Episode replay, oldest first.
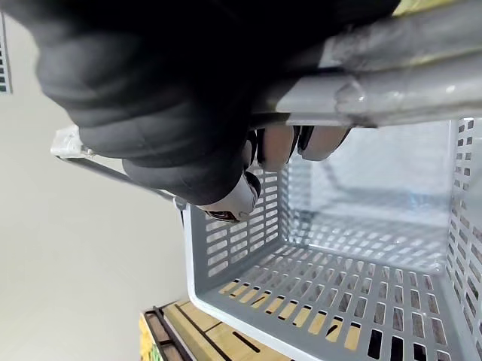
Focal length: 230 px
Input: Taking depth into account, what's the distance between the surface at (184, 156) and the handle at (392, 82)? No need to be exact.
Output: 2in
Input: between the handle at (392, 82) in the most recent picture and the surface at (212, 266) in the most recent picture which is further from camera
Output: the surface at (212, 266) in the most recent picture
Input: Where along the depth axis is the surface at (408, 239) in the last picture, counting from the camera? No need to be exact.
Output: 11in
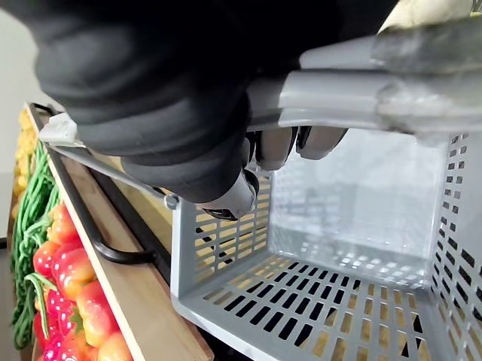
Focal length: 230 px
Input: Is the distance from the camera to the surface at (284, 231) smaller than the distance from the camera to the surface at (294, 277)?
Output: no
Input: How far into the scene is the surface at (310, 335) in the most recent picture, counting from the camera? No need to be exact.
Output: 9in
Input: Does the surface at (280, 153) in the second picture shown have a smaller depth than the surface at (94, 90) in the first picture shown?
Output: no
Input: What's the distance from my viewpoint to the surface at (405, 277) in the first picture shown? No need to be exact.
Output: 10in
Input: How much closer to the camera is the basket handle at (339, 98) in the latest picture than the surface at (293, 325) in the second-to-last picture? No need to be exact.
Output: 6in
